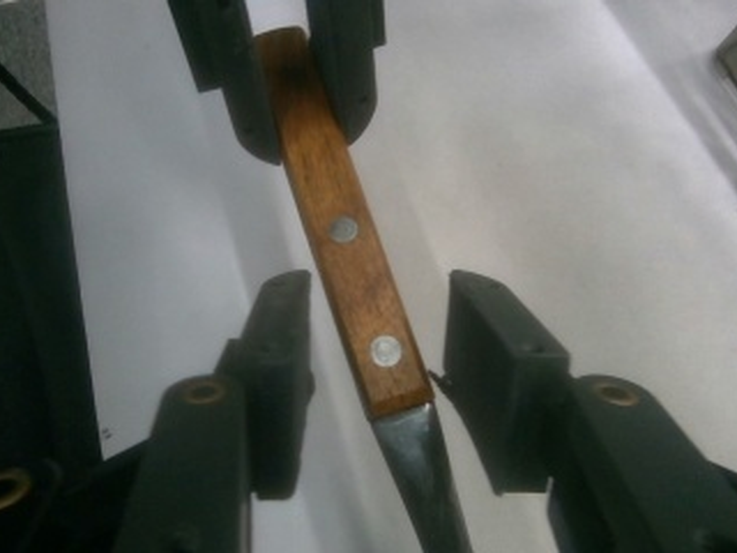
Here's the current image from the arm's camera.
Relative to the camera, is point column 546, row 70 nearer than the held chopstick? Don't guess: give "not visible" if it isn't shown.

not visible

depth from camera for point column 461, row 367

Approximately 3.6 inches

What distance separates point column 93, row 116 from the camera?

Approximately 6.7 inches

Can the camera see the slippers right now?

No

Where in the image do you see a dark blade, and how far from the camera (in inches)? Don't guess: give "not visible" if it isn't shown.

column 418, row 473, 3.5 inches

